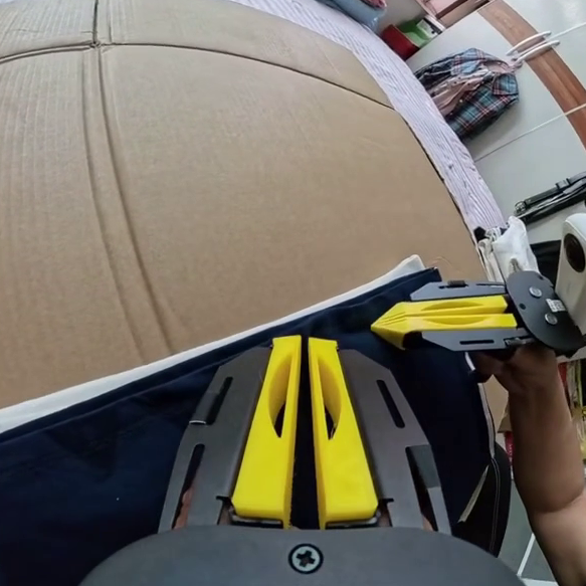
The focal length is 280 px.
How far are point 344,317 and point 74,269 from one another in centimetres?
29.9

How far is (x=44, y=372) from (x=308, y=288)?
31.4 centimetres

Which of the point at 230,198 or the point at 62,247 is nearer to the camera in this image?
the point at 62,247

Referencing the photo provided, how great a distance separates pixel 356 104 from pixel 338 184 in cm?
44.7

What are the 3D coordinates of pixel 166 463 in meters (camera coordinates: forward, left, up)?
(0.186, 0.104, -0.134)

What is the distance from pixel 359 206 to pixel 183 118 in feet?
1.11

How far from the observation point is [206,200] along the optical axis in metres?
0.34

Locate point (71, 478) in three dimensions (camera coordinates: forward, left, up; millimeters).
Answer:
(139, 166, -128)

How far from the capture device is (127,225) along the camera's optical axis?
0.898 feet

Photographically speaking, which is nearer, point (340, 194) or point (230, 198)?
point (230, 198)

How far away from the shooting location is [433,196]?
0.80m

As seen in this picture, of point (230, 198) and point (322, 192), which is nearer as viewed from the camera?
point (230, 198)

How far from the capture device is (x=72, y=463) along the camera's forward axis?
0.14 metres

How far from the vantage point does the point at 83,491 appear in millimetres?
140

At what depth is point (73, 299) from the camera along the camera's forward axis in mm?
219

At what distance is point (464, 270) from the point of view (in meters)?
0.74

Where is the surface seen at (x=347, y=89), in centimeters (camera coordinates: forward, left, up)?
(76.1, -16.2, 63.6)

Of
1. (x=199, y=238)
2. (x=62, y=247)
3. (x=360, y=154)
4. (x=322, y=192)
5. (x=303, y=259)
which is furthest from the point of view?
(x=360, y=154)

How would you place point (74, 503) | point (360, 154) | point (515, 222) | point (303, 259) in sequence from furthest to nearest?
point (515, 222) > point (360, 154) > point (303, 259) > point (74, 503)

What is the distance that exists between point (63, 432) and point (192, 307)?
6.71 inches

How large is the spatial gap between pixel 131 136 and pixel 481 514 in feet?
3.57

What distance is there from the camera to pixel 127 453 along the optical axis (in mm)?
173

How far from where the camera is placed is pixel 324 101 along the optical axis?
0.64 meters
